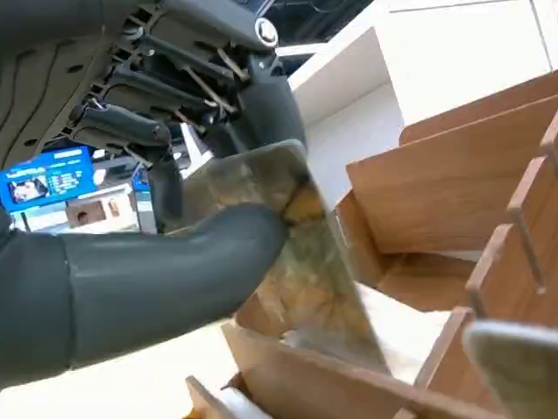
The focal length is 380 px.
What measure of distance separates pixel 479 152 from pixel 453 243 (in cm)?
4.2

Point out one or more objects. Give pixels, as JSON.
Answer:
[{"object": "card", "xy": [291, 253]}]

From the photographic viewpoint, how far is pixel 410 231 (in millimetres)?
175

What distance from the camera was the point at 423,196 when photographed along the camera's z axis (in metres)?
0.161

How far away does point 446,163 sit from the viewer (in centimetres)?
14.7

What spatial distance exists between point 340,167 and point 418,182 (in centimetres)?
48.3

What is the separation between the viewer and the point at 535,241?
0.094 meters

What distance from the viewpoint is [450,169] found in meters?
0.147

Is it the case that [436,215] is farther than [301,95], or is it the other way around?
[301,95]

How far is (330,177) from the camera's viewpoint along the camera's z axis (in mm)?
665

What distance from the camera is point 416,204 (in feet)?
0.545

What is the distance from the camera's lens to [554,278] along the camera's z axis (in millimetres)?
97

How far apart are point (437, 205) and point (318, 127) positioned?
51.3 centimetres

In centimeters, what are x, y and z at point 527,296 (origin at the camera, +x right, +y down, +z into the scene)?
(5.8, 2.1, 9.1)

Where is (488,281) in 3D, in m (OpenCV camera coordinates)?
(0.046, 0.016, 0.084)
